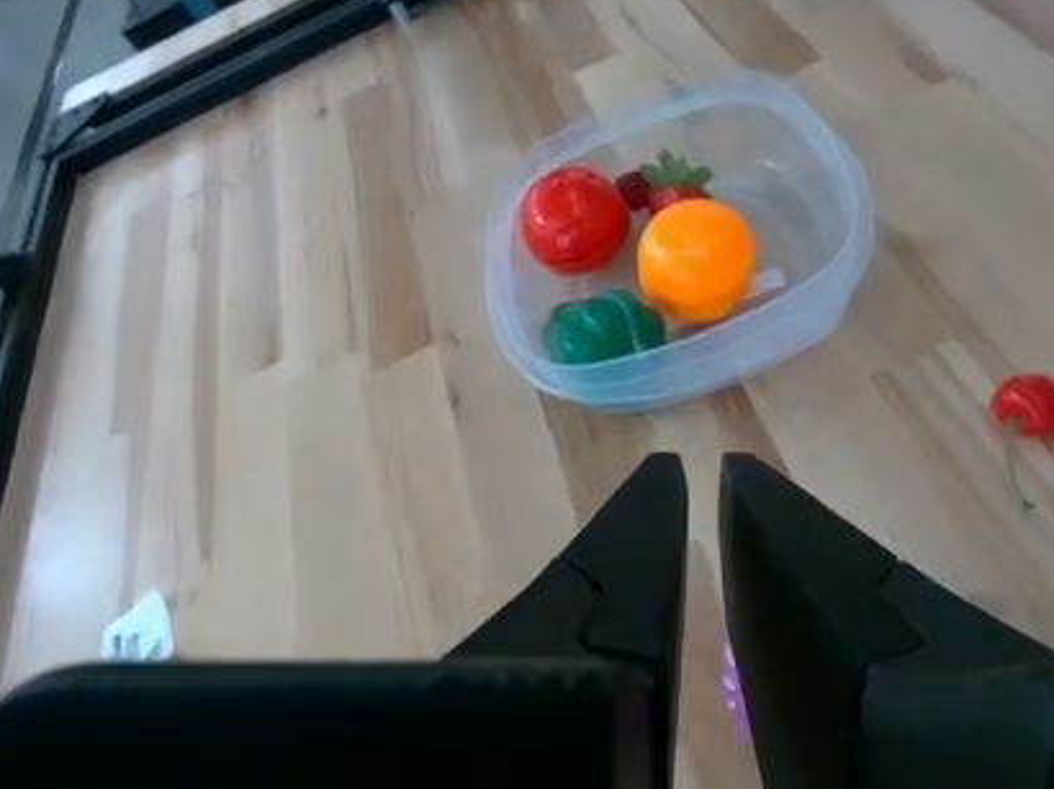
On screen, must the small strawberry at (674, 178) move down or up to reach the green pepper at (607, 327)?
down
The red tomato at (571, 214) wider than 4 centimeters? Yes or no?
yes
